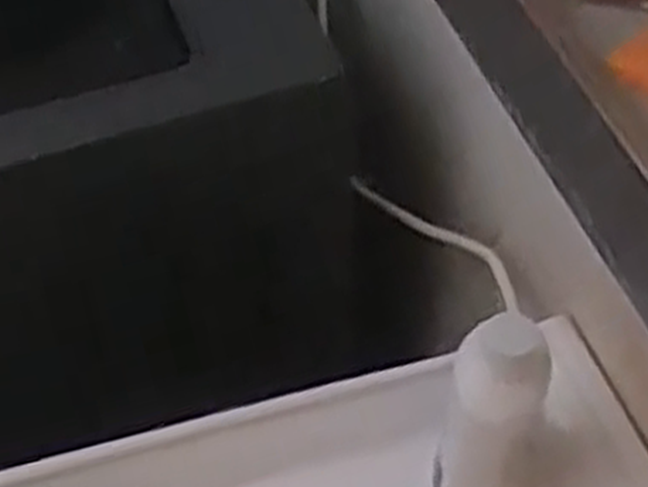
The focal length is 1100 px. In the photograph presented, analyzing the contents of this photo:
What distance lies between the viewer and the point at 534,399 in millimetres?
535

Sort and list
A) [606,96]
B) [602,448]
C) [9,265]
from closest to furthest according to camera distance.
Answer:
1. [606,96]
2. [602,448]
3. [9,265]

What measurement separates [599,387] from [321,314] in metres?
0.382

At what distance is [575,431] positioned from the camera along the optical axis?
0.643 meters

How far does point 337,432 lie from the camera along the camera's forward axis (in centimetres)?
62.9

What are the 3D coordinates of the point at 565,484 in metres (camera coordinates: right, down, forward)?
(0.143, 0.143, 0.639)

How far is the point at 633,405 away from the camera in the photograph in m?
0.612

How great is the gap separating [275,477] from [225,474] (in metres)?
0.028

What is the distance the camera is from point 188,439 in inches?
24.13

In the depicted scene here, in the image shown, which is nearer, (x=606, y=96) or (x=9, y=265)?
(x=606, y=96)

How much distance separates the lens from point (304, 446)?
0.623 metres

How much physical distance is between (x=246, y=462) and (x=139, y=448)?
0.198ft

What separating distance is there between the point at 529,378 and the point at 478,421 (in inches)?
1.34

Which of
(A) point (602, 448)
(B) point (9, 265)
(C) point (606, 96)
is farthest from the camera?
(B) point (9, 265)

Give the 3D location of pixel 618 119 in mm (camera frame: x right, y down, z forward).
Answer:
(92, -38, 340)

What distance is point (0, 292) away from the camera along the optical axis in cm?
71.1

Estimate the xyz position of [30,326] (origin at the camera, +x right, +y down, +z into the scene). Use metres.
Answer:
(-0.202, 0.057, 0.757)

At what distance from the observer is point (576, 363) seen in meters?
0.655

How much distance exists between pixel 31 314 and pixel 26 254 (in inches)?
2.11

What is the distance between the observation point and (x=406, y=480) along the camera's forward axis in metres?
0.617

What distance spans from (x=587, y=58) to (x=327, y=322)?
666mm
